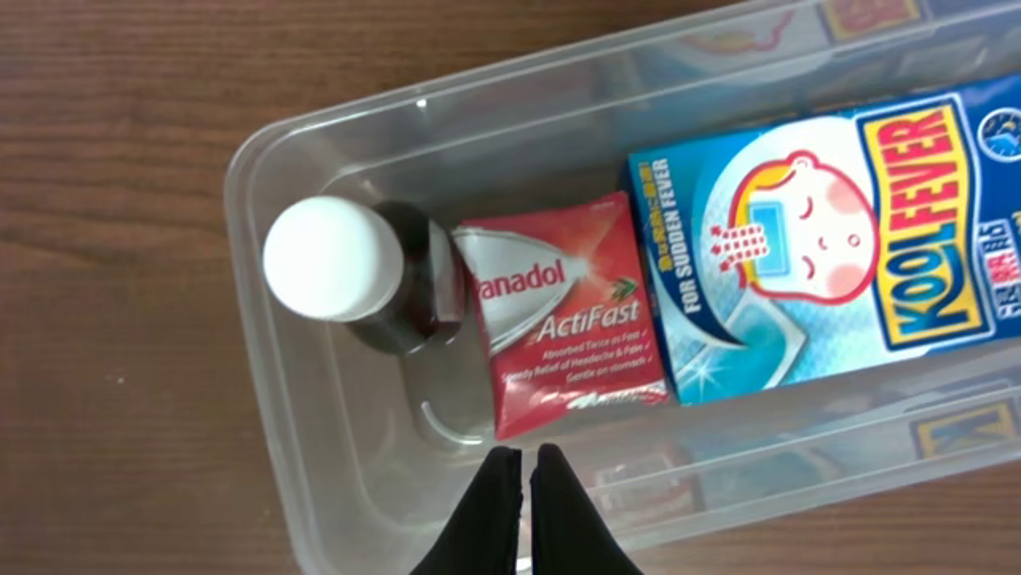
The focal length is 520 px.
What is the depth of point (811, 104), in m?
0.21
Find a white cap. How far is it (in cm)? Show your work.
Location: (331, 253)
Endpoints: (264, 258), (402, 258)
Span in the image = 402 - 264 = 138 px
True span ~ 3.2 cm
Distance = focal length * true span / span in the image = 520 * 3.2 / 138 = 12.1 cm
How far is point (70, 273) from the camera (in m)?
0.24
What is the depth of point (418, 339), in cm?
17.4
